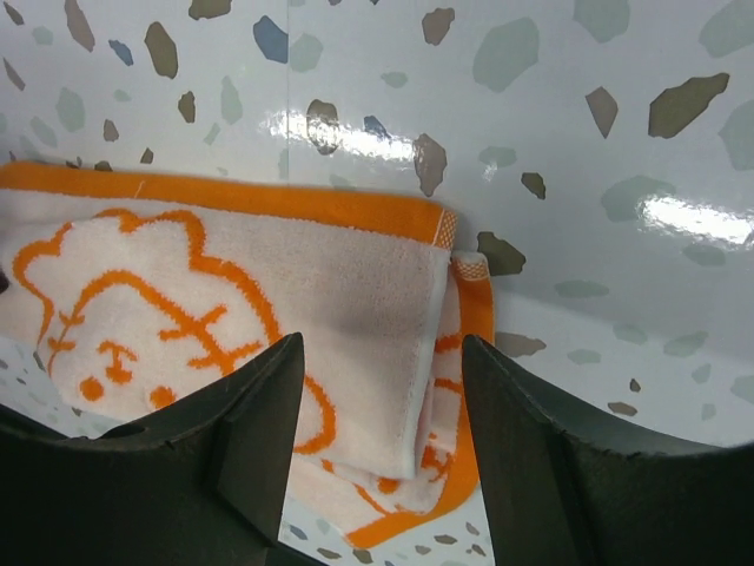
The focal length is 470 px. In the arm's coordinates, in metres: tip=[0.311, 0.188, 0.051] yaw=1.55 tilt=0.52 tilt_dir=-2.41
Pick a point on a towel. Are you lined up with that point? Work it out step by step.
Towel: pixel (153, 282)
Going straight down, the gripper lands at: (394, 327)
Error right in the picture ≈ -0.094 m
Error up in the picture ≈ 0.004 m
Picture right, in the arm's axes = (cos(yaw), sin(yaw)) = (cos(1.55), sin(1.55)) = (0.021, 1.000)
Picture up, in the arm's axes = (-sin(yaw), cos(yaw)) = (-1.000, 0.021)
Move = error right × picture right + error up × picture up = -0.094 × (0.021, 1.000) + 0.004 × (-1.000, 0.021) = (-0.006, -0.094) m
Target = tip + move = (0.311, 0.188) + (-0.006, -0.094) = (0.305, 0.094) m
Length of the move = √((-0.006)² + (-0.094)²) = 0.094 m
Lined up (within 0.02 m)? 0.094 ≥ 0.02, so no
